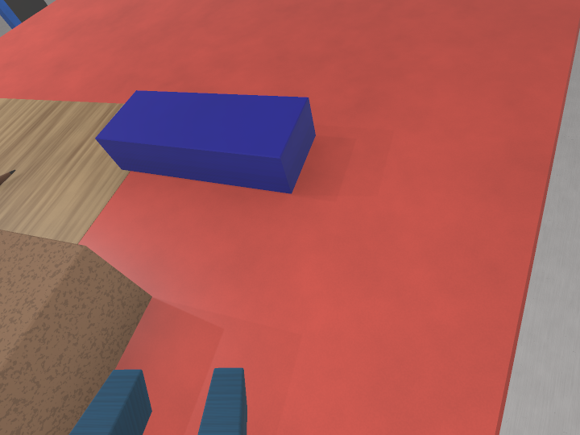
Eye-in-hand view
The estimated depth of the point at [263, 117] from the camera is 25.2 cm.
The estimated depth of the block at [213, 138] from the camera is 24.9 cm.
The estimated depth of the point at [192, 211] from the camera is 26.5 cm.
The estimated depth of the point at [213, 2] from the camera is 48.2 cm.
The estimated depth of the point at [442, 318] from the camera is 18.5 cm.
The estimated depth of the point at [337, 347] from the camera is 18.7 cm.
From the camera's viewpoint, the closer of the point at [482, 244] and the point at [484, 350] is the point at [484, 350].
